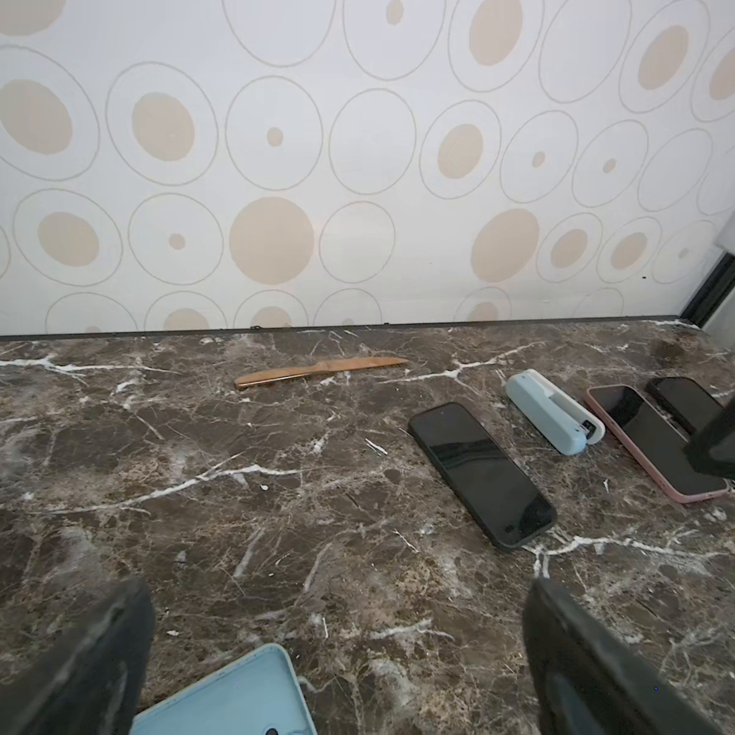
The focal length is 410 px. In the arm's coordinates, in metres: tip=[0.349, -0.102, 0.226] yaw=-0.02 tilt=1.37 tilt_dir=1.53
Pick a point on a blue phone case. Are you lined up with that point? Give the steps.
Blue phone case: pixel (225, 694)
Spot straight below the gripper: below the image
Gap right in the image ≈ -0.042 m
Gap up in the image ≈ 0.043 m
Image right, in the arm's axes = (cos(yaw), sin(yaw)) = (cos(-0.02), sin(-0.02)) = (1.000, -0.020)
Image up, in the arm's axes = (-sin(yaw), cos(yaw)) = (0.020, 1.000)
Move = gap right · image right + gap up · image up = -0.042 · (1.000, -0.020) + 0.043 · (0.020, 1.000) = (-0.041, 0.044) m
New position = tip + move = (0.349, -0.102) + (-0.041, 0.044) = (0.308, -0.058) m
Distance to move = √((-0.041)² + 0.044²) = 0.060 m
Lined up (within 0.02 m)? 0.060 ≥ 0.02, so no
